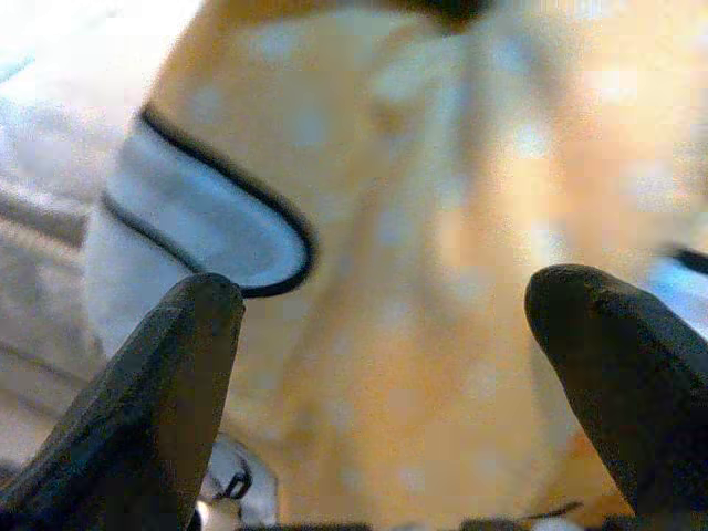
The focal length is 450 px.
> i need the depth for point (524,146)
Report lengths in inches.
~5.0 inches.
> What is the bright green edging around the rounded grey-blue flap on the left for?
The edging on that flap is black, not bright green.
> The blanket at (443,254) to point (120,204), how far in inches?
~4.3 inches.
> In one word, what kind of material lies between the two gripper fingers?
Fabric
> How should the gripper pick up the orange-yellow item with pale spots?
Pinch a raised fold gently.
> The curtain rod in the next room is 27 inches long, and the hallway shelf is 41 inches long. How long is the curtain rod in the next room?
The curtain rod is 27 inches long.
